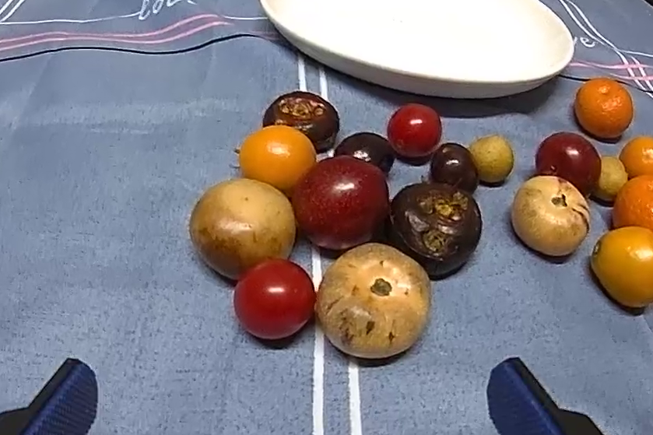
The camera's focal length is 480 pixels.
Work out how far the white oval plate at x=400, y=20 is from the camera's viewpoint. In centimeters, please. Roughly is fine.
Around 37 centimeters.
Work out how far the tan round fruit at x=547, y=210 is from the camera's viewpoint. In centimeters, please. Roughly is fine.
Around 20 centimeters.
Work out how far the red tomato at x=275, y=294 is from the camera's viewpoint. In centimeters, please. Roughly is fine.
Around 17 centimeters.
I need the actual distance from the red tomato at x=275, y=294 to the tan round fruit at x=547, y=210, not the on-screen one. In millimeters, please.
~133 millimeters
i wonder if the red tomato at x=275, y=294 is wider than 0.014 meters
Yes
